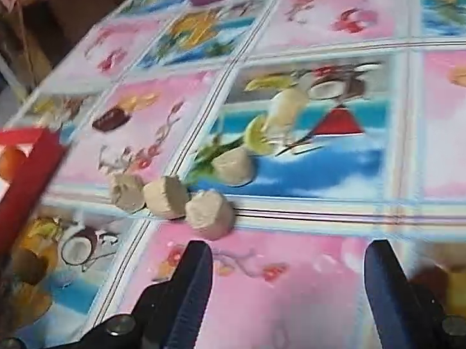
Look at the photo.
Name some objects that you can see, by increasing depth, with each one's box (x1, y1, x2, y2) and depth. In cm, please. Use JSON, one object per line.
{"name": "beige cork piece", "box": [186, 191, 235, 240], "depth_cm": 20.0}
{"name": "beige cork piece", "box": [143, 176, 188, 219], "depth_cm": 21.3}
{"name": "beige cork piece", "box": [211, 146, 256, 186], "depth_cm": 22.5}
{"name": "beige cork piece", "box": [110, 173, 145, 214], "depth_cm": 23.3}

